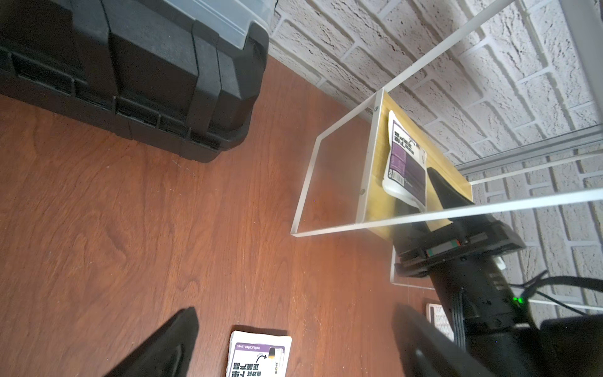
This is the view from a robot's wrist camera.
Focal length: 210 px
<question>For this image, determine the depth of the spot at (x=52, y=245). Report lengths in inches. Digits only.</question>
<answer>8.4</answer>
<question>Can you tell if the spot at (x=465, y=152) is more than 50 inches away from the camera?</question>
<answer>nope</answer>
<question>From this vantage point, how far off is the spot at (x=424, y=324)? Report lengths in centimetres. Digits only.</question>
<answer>8.0</answer>
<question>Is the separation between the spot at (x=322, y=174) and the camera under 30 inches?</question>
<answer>yep</answer>
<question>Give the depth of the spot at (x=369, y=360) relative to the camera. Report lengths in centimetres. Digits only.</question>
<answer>40.9</answer>
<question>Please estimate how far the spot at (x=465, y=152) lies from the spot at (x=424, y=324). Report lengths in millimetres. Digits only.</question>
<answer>764</answer>
